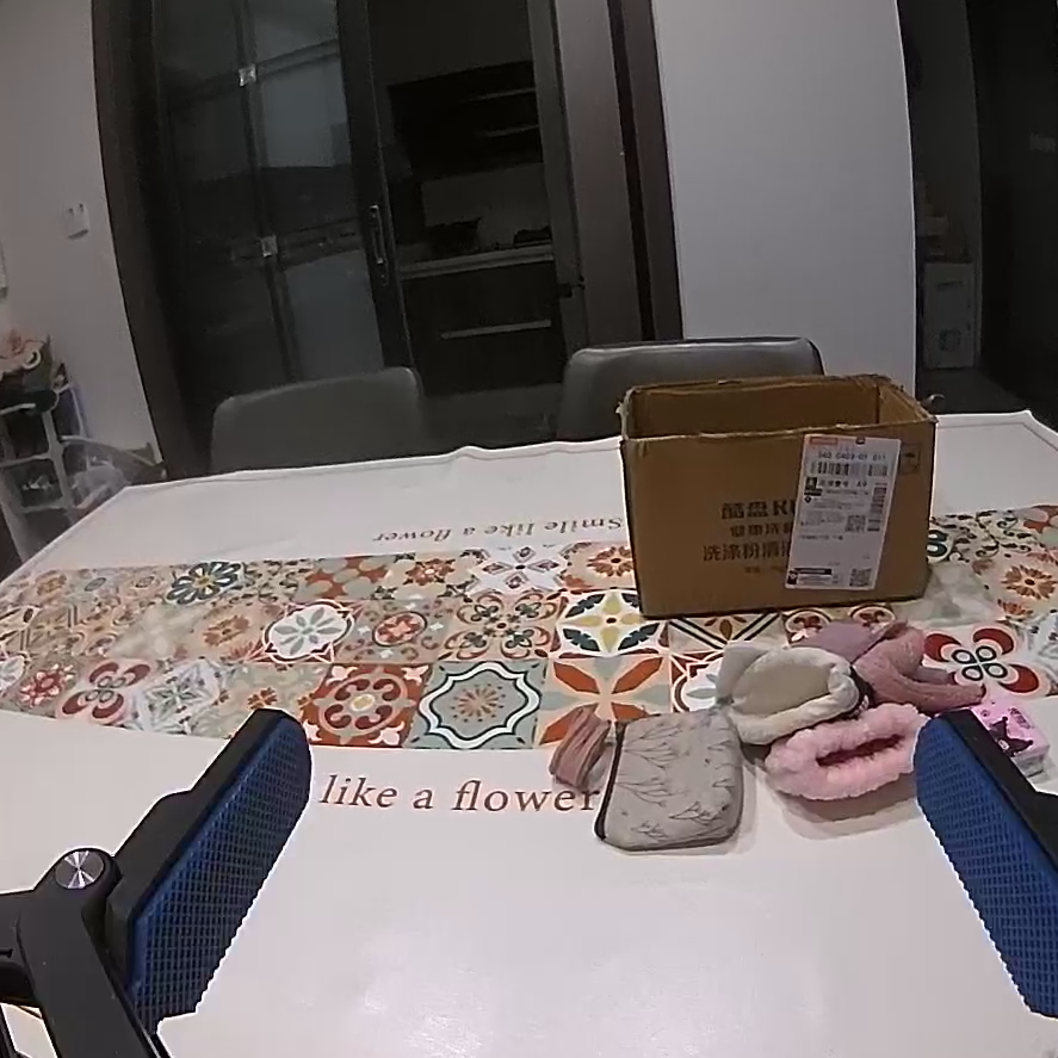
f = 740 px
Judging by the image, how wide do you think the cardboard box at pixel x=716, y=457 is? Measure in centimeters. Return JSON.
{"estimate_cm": 22.8}
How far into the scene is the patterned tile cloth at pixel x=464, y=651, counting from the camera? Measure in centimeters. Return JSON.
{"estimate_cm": 56.4}
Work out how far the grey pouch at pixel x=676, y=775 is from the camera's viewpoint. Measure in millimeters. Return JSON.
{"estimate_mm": 401}
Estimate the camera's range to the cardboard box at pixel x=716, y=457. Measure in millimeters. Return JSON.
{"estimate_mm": 514}
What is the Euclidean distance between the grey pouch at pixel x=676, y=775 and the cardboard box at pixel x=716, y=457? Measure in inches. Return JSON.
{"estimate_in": 8.8}
